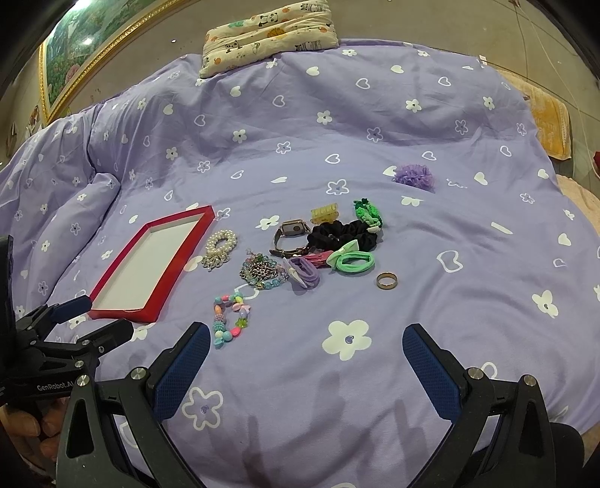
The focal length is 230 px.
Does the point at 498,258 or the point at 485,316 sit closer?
the point at 485,316

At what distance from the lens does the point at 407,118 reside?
463mm

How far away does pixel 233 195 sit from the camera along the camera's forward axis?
49.9 cm

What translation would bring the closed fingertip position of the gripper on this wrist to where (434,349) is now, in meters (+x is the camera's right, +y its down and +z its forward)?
(0.052, 0.001, -0.051)

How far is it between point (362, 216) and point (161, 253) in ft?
1.253

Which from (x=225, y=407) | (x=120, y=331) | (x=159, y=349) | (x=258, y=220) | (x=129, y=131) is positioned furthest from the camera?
(x=129, y=131)

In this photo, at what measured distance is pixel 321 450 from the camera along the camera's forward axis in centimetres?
12.1

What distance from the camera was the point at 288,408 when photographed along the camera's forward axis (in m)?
0.148

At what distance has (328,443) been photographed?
0.124 meters

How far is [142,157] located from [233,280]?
0.688 metres

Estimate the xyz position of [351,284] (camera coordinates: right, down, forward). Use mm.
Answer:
(49, 29, 242)

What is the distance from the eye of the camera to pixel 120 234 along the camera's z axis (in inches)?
20.36

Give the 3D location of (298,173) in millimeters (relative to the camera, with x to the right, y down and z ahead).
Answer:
(-15, -187, 494)

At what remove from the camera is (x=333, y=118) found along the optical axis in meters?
0.532

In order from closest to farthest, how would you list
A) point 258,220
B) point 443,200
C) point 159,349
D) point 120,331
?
point 120,331 → point 159,349 → point 443,200 → point 258,220

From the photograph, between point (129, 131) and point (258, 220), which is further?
point (129, 131)

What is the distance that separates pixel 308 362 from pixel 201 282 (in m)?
0.201

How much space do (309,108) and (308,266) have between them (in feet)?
1.644

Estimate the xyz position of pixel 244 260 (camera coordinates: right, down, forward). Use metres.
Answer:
(-0.087, 0.004, 0.323)

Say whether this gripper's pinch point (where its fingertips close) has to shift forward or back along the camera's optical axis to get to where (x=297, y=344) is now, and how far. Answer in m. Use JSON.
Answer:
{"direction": "forward", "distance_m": 0.062}

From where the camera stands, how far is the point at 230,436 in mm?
133

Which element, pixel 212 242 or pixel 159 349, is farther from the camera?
pixel 212 242

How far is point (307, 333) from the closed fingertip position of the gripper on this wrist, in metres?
0.078

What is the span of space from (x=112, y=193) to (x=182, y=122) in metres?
0.430

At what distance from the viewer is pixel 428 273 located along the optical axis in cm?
22.6

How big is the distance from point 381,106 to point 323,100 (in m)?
0.156

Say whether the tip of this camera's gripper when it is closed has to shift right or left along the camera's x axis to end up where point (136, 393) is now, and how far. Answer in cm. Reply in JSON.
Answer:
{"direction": "left", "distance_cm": 5.6}
